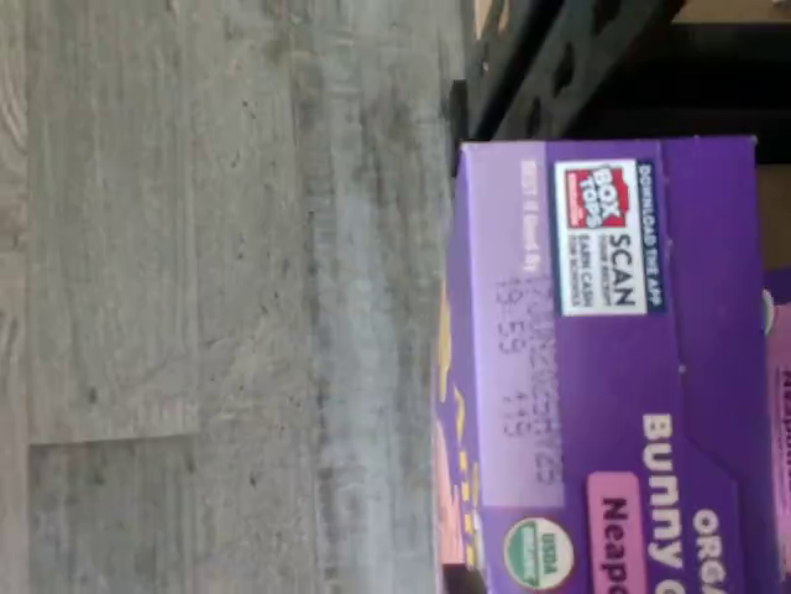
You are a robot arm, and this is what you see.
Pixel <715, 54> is 0.140 m above the floor.
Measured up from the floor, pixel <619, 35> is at 0.242 m.
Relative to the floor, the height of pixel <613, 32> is 0.239 m.
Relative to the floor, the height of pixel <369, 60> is 0.000 m.
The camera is 0.403 m above the floor.
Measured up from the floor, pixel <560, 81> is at 0.193 m.
